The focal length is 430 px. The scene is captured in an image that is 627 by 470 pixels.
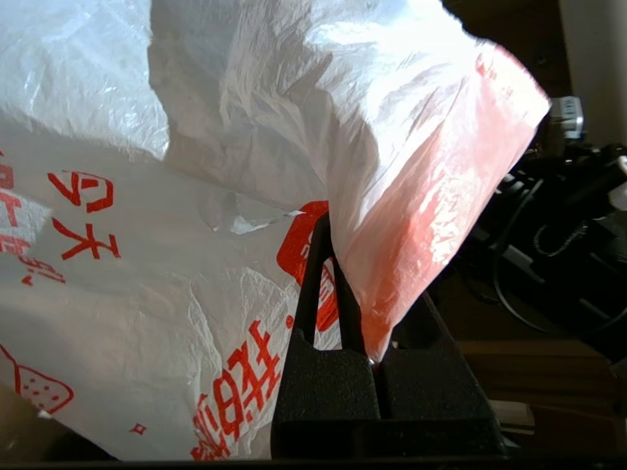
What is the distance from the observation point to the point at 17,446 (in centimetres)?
58.9

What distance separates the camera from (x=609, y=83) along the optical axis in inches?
17.35

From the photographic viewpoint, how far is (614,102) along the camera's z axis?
0.45 m

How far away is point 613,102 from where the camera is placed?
453 millimetres

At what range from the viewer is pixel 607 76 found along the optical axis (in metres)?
0.43

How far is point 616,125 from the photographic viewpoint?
1.544ft
